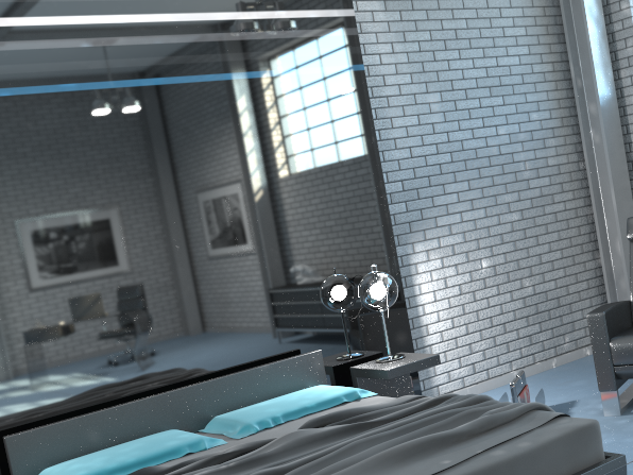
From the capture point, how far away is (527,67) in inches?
280

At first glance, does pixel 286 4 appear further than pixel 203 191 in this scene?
Yes

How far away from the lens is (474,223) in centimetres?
672

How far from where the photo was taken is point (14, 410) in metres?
4.87

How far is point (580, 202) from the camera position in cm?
731

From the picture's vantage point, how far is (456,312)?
6.58 meters

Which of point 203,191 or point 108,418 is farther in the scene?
point 203,191

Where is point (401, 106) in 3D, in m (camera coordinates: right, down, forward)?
(0.59, -0.89, 6.46)

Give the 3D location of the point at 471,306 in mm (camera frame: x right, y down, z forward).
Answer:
(1103, 493, 6649)

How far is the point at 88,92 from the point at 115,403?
1.66m

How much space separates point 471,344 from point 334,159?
1.72m

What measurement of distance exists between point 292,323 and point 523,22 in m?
3.08

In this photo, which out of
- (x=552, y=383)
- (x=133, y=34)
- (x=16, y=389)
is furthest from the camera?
(x=552, y=383)

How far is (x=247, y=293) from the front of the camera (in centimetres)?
558

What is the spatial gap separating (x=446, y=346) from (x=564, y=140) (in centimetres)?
199

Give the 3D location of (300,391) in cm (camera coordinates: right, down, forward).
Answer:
(-9, 88, 538)

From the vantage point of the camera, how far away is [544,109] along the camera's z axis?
717 cm

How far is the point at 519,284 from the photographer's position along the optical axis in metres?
6.91

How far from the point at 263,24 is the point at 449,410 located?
9.07 feet

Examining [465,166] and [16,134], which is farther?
[465,166]

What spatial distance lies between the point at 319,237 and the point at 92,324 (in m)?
1.49

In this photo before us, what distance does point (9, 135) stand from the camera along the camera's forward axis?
4.97 meters

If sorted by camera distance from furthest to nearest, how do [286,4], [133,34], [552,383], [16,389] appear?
1. [552,383]
2. [286,4]
3. [133,34]
4. [16,389]
